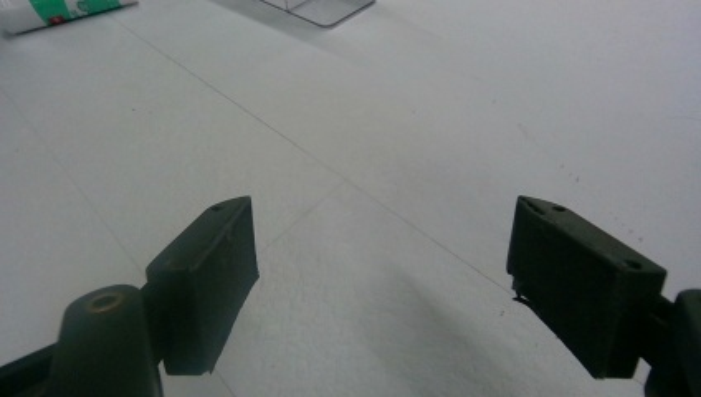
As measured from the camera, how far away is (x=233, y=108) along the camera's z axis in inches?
8.31

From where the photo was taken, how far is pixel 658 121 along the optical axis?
0.623ft

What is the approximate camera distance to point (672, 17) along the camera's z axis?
0.819 feet

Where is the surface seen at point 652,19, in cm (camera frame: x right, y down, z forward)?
(21.1, -12.5, 25.0)

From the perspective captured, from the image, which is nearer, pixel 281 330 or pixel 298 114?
pixel 281 330

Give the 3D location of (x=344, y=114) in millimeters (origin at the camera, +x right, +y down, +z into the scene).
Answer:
(-3, -47, 202)

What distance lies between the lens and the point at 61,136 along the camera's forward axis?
8.05 inches

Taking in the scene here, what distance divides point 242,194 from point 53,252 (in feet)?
0.28

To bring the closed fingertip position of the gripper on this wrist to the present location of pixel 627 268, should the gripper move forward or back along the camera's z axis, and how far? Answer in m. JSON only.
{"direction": "back", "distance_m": 0.048}

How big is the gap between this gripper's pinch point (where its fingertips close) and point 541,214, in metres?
0.05

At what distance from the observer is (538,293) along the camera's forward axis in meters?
0.09

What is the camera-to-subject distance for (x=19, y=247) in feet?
0.53

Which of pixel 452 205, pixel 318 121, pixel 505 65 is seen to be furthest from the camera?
pixel 505 65

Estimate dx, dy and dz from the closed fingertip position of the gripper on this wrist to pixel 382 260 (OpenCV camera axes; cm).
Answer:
(0.5, 1.9, 3.6)

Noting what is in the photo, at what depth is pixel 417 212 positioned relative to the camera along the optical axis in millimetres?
161

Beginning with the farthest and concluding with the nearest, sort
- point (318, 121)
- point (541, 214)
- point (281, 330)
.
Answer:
point (318, 121) > point (281, 330) > point (541, 214)

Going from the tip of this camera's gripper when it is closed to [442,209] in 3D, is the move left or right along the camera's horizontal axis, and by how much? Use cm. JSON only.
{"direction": "right", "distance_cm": 3.3}

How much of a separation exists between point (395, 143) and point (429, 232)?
0.181 ft

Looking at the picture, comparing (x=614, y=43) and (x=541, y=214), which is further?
(x=614, y=43)

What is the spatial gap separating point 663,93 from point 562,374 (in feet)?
0.59

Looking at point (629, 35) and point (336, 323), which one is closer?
point (336, 323)

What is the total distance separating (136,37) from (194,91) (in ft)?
0.31

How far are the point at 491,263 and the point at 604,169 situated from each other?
0.266 feet

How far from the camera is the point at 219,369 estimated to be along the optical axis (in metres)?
0.12

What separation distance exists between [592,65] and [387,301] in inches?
7.89

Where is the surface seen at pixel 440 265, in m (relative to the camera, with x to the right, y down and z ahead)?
(0.037, 0.027, 0.146)

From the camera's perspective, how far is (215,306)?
0.07 metres
